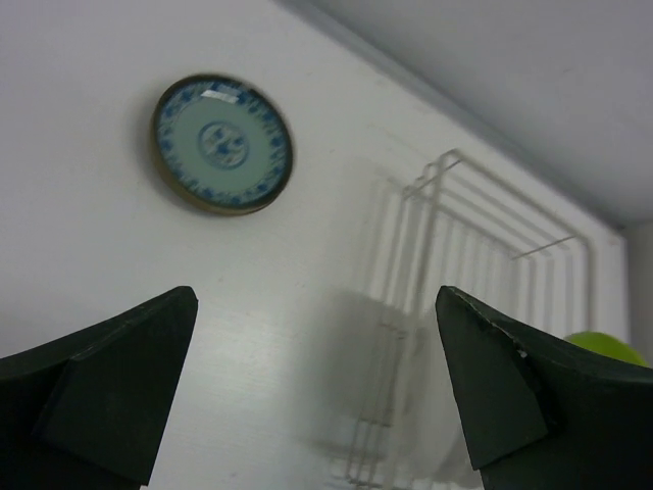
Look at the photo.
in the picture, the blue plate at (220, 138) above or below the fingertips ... Above.
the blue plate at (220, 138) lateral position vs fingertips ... Left by 4.2 in.
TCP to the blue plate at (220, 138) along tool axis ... 10.5 in.
